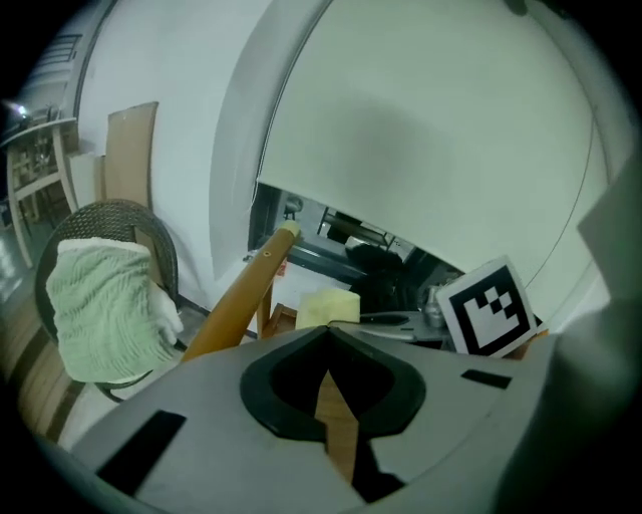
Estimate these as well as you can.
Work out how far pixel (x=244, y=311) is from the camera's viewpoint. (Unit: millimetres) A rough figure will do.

97

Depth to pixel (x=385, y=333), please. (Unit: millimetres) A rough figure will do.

121

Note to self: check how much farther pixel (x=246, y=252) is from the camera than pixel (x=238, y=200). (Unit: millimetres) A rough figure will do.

219

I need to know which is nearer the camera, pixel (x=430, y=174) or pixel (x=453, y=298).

pixel (x=453, y=298)

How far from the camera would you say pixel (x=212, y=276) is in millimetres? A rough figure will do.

499

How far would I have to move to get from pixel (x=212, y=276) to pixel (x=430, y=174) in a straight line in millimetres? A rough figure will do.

863

